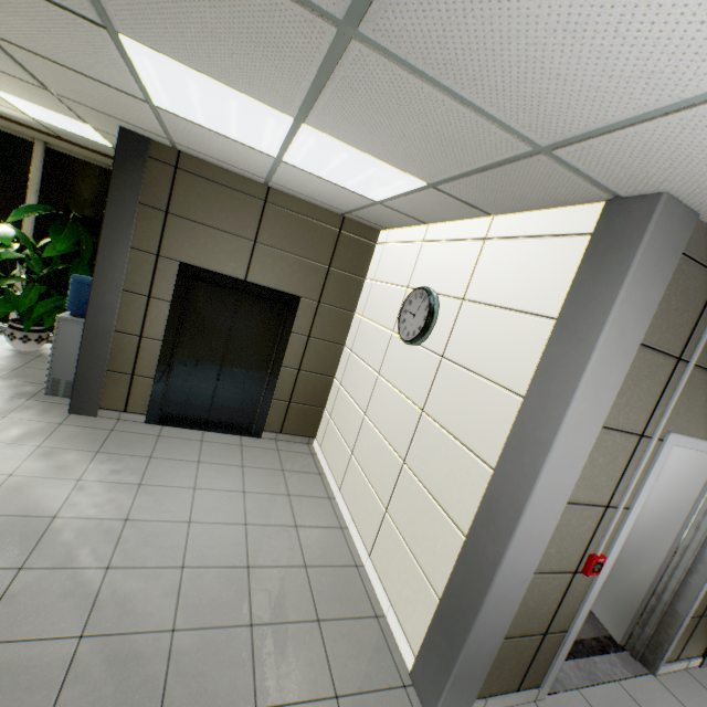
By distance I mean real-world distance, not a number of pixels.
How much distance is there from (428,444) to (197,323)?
331 cm

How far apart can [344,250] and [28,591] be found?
14.2 ft

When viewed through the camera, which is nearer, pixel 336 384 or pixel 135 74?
pixel 135 74

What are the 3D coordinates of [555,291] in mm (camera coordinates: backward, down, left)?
(-2123, -375, -1211)

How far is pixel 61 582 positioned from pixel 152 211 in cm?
355

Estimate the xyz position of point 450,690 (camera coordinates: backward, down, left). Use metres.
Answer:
(-2.18, 2.08, -0.60)

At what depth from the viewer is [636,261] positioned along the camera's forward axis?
172 cm

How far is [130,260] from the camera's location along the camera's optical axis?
4.05 m

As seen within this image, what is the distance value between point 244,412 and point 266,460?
2.76ft

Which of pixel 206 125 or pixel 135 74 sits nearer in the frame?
pixel 135 74

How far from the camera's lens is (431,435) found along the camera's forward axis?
2.88 meters

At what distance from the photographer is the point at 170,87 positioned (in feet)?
7.50

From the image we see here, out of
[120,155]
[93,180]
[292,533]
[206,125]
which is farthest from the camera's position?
[93,180]

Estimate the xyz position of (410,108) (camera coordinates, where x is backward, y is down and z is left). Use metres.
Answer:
(-1.65, -1.14, -0.27)

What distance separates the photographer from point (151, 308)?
4246 millimetres

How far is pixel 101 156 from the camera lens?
19.0 feet

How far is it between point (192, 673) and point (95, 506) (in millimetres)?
1688

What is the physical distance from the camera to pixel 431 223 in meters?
3.62

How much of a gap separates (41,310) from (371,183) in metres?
5.23

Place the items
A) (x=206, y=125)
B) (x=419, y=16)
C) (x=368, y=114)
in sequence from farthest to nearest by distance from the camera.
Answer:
(x=206, y=125), (x=368, y=114), (x=419, y=16)

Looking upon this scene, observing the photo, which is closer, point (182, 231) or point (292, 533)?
point (292, 533)

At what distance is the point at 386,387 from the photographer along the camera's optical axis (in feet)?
12.3

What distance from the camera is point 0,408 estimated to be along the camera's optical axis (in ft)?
12.9
